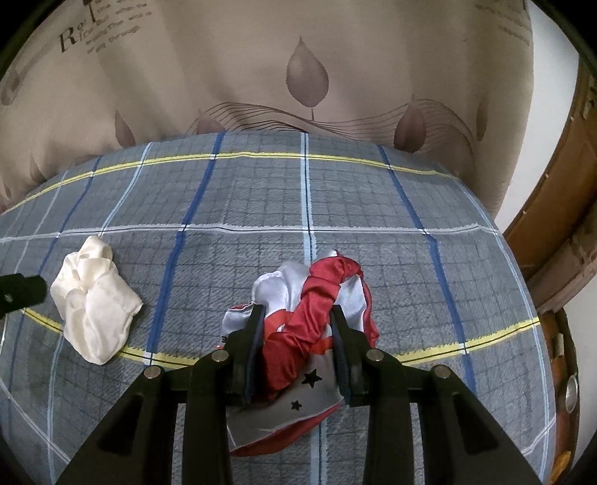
Give the depth of the blanket at pixel column 373, row 208 relative to the camera. Report lengths in cm. Reply in plain English.
Looking through the camera, the blanket at pixel column 373, row 208 is about 19.9 cm away.
distance from camera to the point at column 195, row 263? Report lengths in cm. Reply in plain English.
The estimated depth of the point at column 195, row 263 from the camera is 15.6 cm.
What is the depth value of the point at column 280, row 209? Report lengths in cm. Reply in plain English.
The distance between the camera and the point at column 280, row 209 comes out to 19.4 cm.
how much deeper in the frame is the point at column 252, row 142 than the point at column 208, row 343
Report lengths in cm. Reply in plain English.
The range offset of the point at column 252, row 142 beyond the point at column 208, row 343 is 12.8 cm.
Who's farther from the camera here, the point at column 445, row 358 or the point at column 306, row 146? Reply in plain English.
Of the point at column 445, row 358 and the point at column 306, row 146, the more distant from the viewpoint is the point at column 306, row 146.
